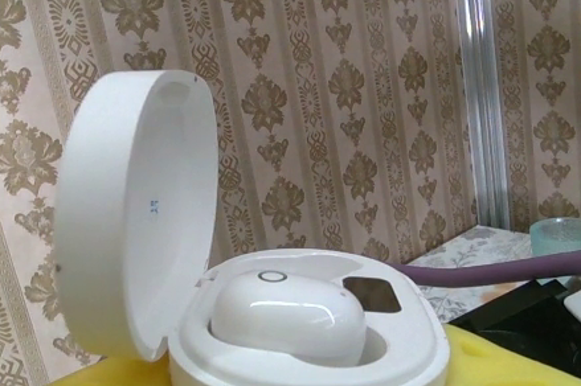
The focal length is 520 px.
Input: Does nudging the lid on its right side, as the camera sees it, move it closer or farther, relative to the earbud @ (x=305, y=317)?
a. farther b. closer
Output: a
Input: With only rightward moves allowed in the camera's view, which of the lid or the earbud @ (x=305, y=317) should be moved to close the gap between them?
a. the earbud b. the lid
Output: b
